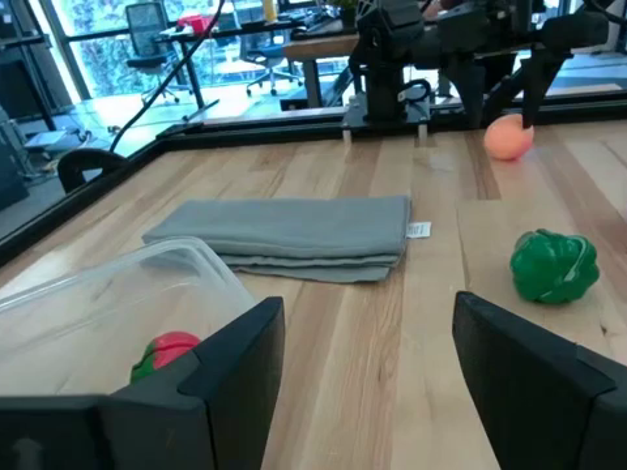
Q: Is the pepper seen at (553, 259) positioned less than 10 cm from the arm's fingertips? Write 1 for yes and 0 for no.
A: 0
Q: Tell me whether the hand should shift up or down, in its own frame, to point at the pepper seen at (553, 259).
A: down
